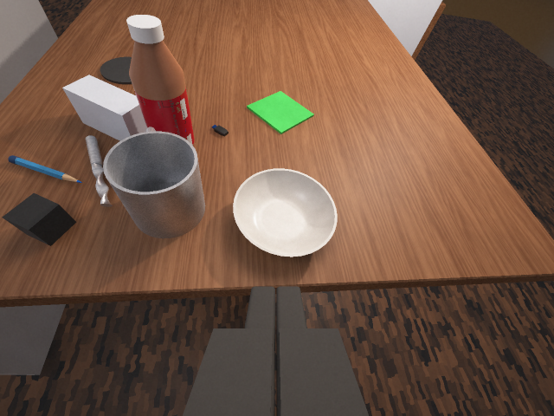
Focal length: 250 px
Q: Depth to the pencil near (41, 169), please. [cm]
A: 30.4 cm.
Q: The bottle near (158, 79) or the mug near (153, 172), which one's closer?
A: It's the bottle.
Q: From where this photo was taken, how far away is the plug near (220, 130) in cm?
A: It's roughly 39.3 cm from the lens.
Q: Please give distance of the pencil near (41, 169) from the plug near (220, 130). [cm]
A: Approximately 23.0 cm.
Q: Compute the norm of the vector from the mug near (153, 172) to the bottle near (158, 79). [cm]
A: Somewhere around 10.5 cm.
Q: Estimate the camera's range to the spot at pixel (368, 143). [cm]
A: That's 44.0 cm.
